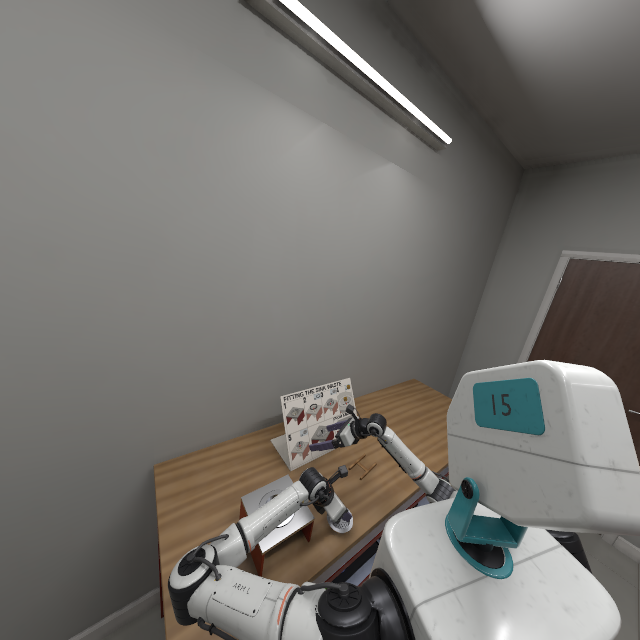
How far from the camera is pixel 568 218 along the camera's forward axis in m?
1.880

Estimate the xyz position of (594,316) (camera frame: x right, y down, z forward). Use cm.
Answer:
(206.8, -2.6, 179.3)

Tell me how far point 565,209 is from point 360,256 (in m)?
1.929

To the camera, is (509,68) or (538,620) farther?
(509,68)

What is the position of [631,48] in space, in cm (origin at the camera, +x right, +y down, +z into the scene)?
(125.1, -109.0, 95.6)

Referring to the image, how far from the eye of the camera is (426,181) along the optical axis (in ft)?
4.522

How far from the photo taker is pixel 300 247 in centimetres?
103.1

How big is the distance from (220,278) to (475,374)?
2.711 feet

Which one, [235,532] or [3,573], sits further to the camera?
[3,573]

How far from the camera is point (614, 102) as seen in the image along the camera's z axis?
4.029 feet

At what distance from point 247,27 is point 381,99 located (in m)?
0.563

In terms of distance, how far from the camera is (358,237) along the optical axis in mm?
1206

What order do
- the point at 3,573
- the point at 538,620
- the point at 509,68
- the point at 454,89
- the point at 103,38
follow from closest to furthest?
the point at 538,620 → the point at 103,38 → the point at 3,573 → the point at 509,68 → the point at 454,89

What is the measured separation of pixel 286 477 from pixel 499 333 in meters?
2.361

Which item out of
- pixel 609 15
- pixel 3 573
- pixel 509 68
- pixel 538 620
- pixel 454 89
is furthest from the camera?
pixel 454 89

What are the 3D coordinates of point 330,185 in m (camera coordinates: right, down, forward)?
(0.045, -0.580, 1.026)

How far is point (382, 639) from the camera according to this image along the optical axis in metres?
0.322

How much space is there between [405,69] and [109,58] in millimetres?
1134

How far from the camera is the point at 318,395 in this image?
1137 mm

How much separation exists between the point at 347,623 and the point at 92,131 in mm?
1100

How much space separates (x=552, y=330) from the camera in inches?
77.91

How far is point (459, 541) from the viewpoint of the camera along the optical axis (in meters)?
0.406

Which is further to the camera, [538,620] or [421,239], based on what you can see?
[421,239]
